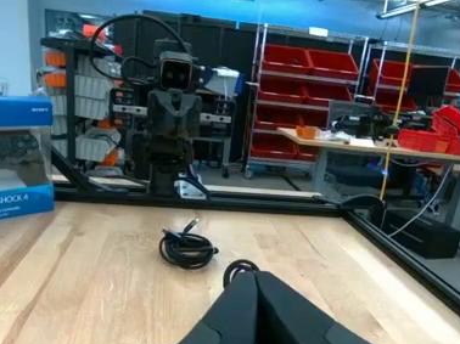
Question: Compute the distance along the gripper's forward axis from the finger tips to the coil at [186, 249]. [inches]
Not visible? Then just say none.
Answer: 15.2 inches

